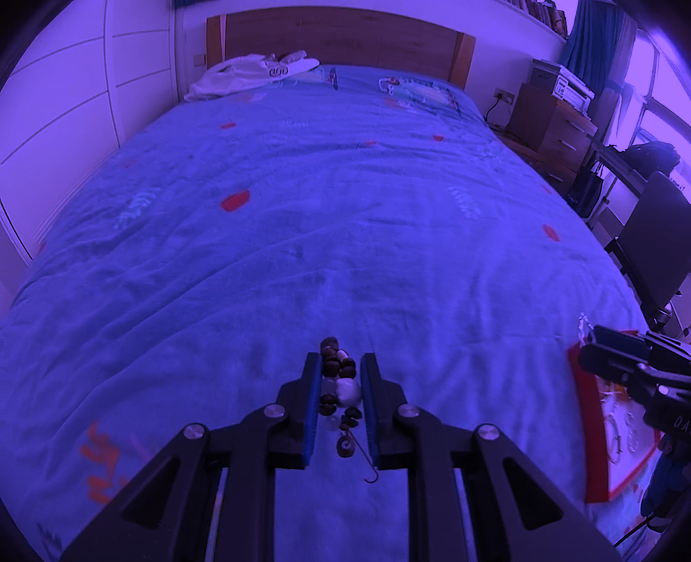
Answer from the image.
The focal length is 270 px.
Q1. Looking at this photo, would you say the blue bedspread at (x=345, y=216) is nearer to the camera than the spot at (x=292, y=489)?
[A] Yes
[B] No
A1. B

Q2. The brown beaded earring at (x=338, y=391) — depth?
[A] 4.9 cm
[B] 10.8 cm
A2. B

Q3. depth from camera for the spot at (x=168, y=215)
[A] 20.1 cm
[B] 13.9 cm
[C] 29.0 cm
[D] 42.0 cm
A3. C

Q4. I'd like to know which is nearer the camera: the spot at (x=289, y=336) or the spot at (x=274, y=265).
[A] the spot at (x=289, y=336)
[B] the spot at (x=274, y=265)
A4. A

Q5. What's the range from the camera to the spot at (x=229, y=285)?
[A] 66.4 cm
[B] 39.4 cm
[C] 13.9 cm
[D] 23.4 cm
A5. D

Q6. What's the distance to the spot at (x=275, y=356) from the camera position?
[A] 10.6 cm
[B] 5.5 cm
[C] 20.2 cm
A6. C

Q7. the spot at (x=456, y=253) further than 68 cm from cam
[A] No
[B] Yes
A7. A

